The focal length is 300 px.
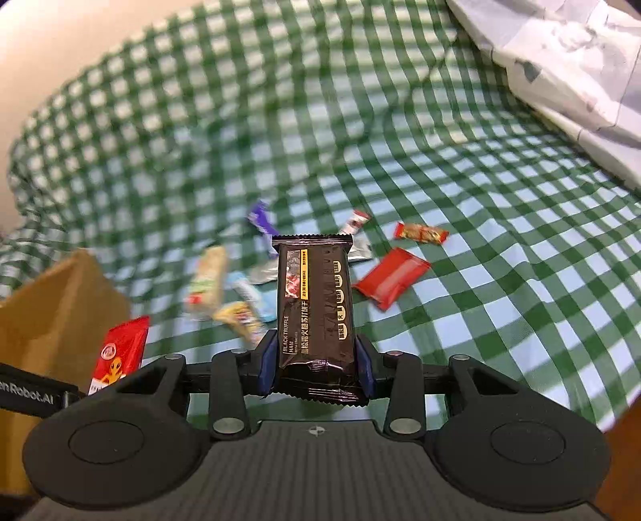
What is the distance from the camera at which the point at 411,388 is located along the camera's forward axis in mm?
73

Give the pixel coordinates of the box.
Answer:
[52, 316]

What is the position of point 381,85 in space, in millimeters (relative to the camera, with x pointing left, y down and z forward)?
(-127, -366, 511)

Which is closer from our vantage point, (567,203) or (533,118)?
(567,203)

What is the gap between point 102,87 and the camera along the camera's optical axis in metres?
0.436

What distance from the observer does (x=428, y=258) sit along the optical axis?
338 millimetres

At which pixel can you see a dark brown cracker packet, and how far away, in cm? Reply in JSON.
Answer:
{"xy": [315, 304], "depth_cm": 14.3}

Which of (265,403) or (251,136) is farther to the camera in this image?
(251,136)

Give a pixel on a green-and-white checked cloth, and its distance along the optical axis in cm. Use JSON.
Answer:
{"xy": [500, 240], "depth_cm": 32.1}

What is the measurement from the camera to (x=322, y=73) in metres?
0.494

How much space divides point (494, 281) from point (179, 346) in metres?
0.374

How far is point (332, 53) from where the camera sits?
482 millimetres

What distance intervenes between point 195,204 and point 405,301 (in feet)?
1.346

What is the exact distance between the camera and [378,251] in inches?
14.46

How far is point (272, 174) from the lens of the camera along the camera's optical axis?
518mm

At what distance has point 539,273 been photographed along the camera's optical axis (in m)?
0.274

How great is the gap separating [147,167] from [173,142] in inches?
3.08

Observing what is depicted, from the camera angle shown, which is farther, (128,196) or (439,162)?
(128,196)

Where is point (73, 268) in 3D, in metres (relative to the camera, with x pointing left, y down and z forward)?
(0.354, 0.000, 0.329)

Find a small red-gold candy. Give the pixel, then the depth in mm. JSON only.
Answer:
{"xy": [421, 232], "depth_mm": 360}

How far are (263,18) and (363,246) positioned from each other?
1.676 ft
